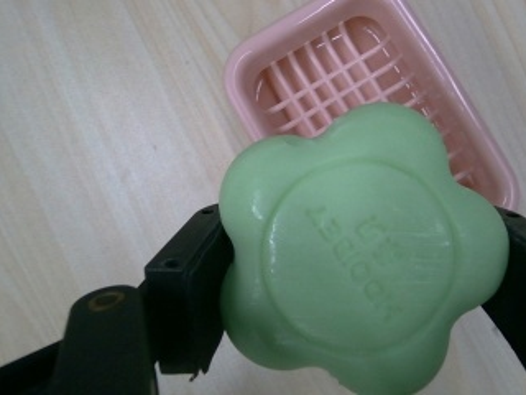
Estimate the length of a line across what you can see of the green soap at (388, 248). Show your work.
Real size ≈ 5.8 cm
Edge pixels: (235, 248), (507, 248)
Size in the image = 507 - 235 = 272 px
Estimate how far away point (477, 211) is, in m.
0.075
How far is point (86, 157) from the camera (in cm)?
18.0
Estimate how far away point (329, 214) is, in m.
0.070
